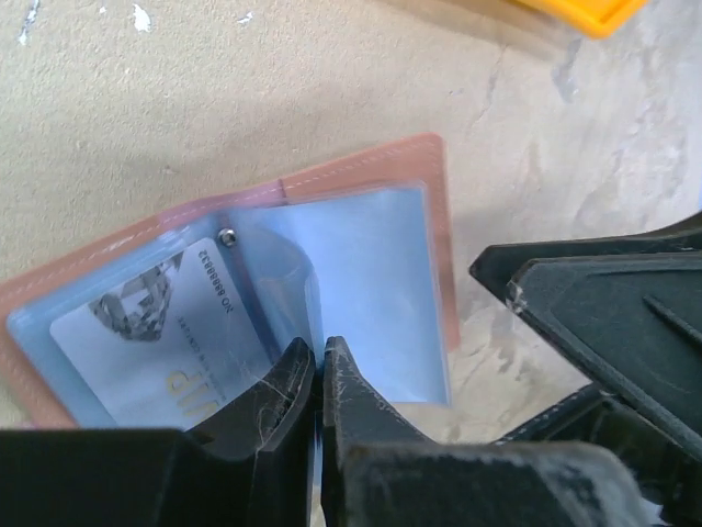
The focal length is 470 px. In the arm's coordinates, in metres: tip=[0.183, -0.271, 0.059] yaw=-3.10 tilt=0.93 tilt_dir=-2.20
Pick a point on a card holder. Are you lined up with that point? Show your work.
Card holder: at (357, 287)
Going straight down, the gripper lands at: (253, 320)
Gap right in the image: about 0.042 m
Gap up in the image: about 0.009 m
Image right, in the arm's axes = (cos(yaw), sin(yaw)) = (cos(-3.10), sin(-3.10)) = (-0.999, -0.042)
Image up, in the arm's axes = (-sin(yaw), cos(yaw)) = (0.042, -0.999)
Move = gap right * image right + gap up * image up = 0.042 * (-0.999, -0.042) + 0.009 * (0.042, -0.999) = (-0.042, -0.011) m
Target = tip + move = (0.183, -0.271) + (-0.042, -0.011) = (0.141, -0.282) m
Length of the move = sqrt((-0.042)^2 + (-0.011)^2) = 0.043 m
Lined up (within 0.02 m)? 0.043 >= 0.02, so no
